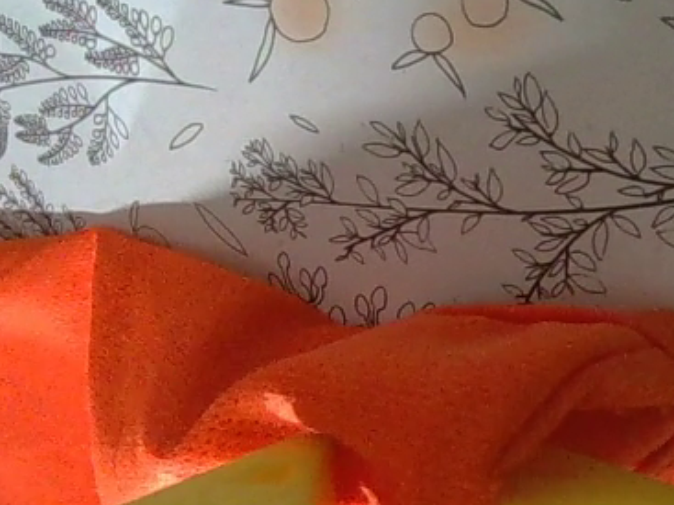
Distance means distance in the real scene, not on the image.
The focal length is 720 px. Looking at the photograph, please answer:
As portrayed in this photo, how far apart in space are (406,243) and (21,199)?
105 millimetres

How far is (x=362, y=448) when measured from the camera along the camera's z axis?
0.084 meters

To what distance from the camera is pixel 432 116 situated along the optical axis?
0.333 feet

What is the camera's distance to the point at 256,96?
4.68 inches

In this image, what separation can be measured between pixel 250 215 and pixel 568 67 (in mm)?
66

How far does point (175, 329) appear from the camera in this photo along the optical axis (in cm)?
13.2

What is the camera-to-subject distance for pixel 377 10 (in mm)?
99

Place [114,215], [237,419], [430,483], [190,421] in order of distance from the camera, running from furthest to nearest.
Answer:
1. [114,215]
2. [190,421]
3. [237,419]
4. [430,483]

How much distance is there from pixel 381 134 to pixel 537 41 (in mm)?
29

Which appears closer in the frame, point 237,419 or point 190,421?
point 237,419

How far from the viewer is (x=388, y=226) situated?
0.377ft

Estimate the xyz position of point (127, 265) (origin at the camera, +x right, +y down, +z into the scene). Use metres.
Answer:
(-0.041, 0.002, 0.146)

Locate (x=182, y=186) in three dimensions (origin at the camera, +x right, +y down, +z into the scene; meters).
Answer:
(-0.029, -0.013, 0.139)

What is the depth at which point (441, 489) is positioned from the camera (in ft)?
0.257

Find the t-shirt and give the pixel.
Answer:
(76, 377)

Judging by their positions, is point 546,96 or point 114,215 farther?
point 114,215

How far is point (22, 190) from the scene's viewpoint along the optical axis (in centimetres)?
17.2
